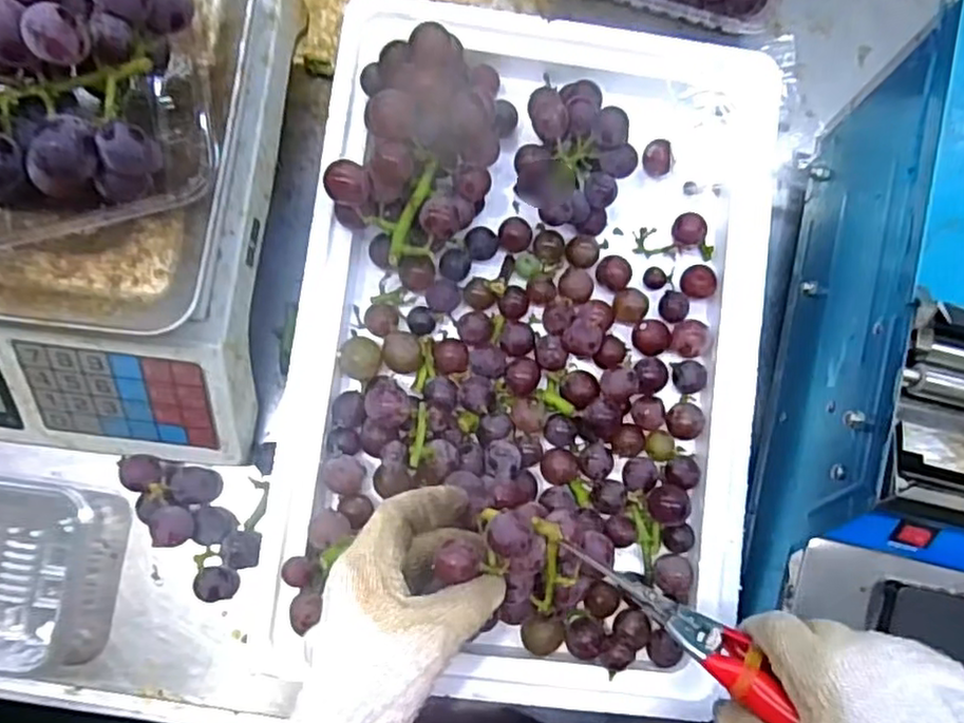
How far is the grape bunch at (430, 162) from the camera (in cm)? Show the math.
Edges: (461, 44), (373, 258)
Actual size ≈ 14.5 cm
Size in the image = sqrt((461 - 373)^2 + (258 - 44)^2) = 231 px
Focal length ≈ 700 px
Distance = focal length * actual size / size in the image = 700 * 14.5 / 231 = 43.9 cm
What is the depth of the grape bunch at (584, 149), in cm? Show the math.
Edges: (580, 80), (580, 234)
Actual size ≈ 10.0 cm
Size in the image = 234 - 80 = 154 px
Distance = focal length * actual size / size in the image = 700 * 10.0 / 154 = 45.5 cm
